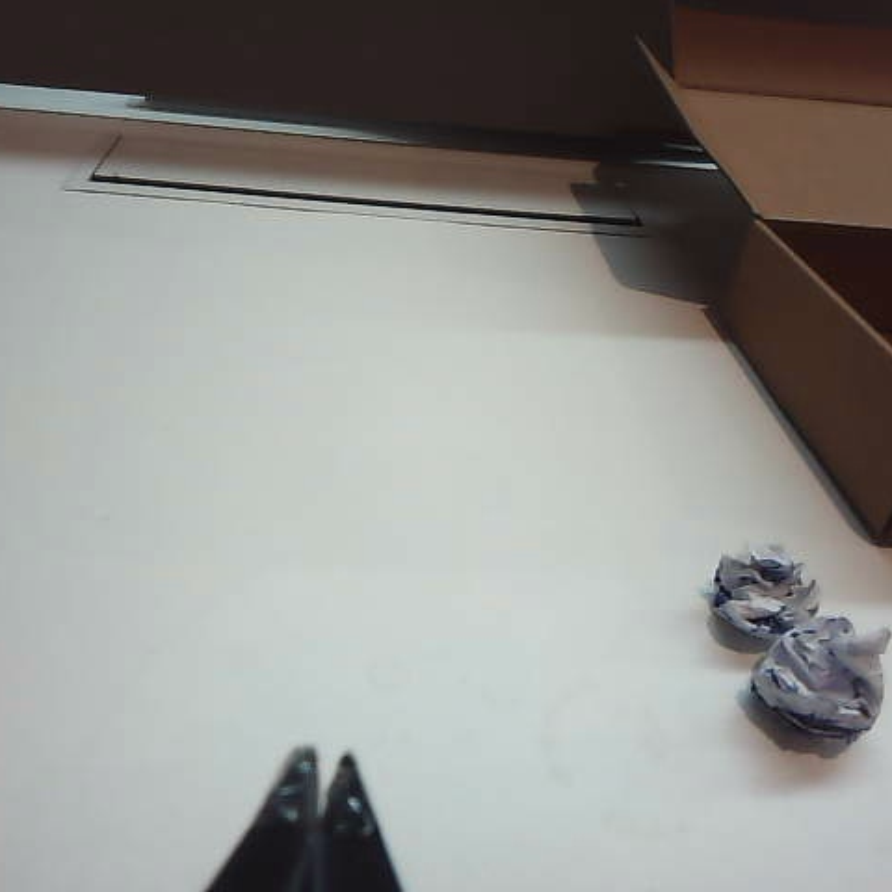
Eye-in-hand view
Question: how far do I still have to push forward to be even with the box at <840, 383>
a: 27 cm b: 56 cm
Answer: a

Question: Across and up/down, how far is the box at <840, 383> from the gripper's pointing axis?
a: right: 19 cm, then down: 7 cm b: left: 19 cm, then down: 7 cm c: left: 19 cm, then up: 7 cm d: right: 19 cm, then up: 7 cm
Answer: a

